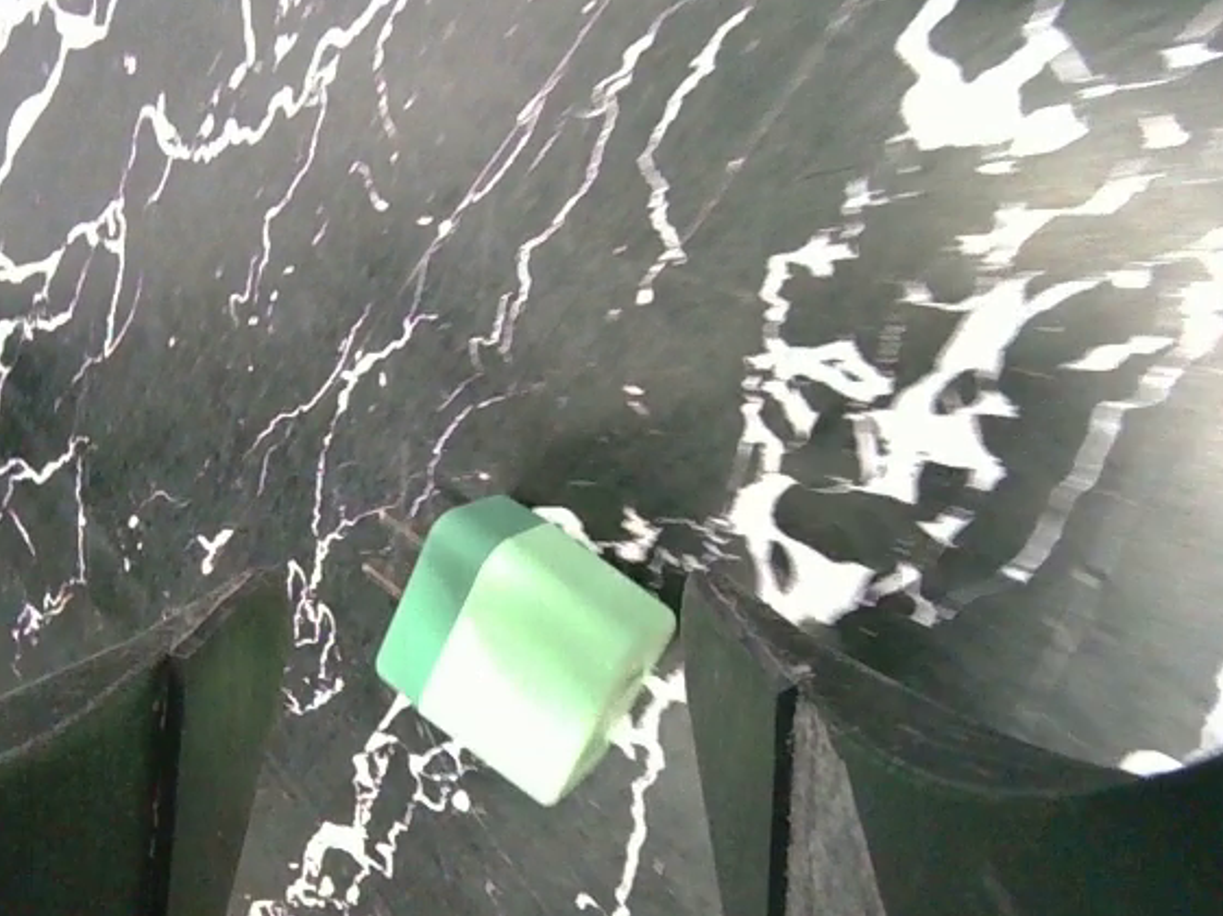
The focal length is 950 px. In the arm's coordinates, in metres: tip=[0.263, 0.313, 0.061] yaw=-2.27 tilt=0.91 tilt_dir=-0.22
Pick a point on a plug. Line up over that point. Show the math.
Plug: pixel (537, 648)
Where the gripper would land: (554, 564)
Error right in the picture: about -0.001 m
Error up in the picture: about -0.014 m
Picture right, in the arm's axes = (cos(yaw), sin(yaw)) = (cos(-2.27), sin(-2.27)) = (-0.644, -0.765)
Picture up, in the arm's axes = (-sin(yaw), cos(yaw)) = (0.765, -0.644)
Move = error right * picture right + error up * picture up = -0.001 * (-0.644, -0.765) + (-0.014) * (0.765, -0.644) = (-0.010, 0.010) m
New position = tip + move = (0.263, 0.313) + (-0.010, 0.010) = (0.253, 0.323) m
Distance to move = sqrt((-0.010)^2 + 0.010^2) = 0.014 m
Lined up before the move (within 0.02 m)? 0.014 < 0.02, so yes
